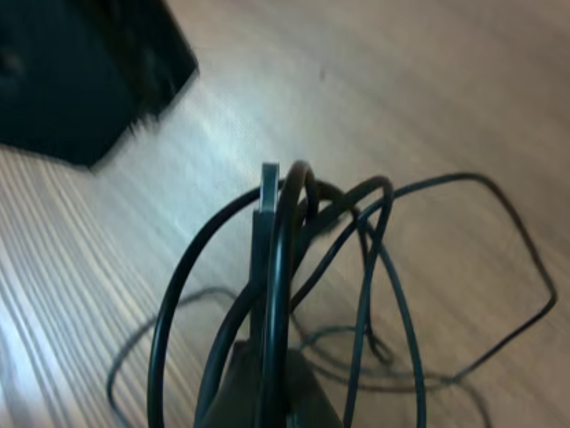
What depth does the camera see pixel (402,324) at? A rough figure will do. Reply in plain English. Roughly 346mm.
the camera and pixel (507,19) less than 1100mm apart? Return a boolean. true
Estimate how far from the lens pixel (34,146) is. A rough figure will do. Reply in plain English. Roughly 62mm.
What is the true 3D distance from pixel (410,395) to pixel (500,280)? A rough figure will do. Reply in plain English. The distance is about 115mm.
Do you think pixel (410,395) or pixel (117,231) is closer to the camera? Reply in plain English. Pixel (410,395) is closer.
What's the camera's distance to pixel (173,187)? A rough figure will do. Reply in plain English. About 400mm from the camera.
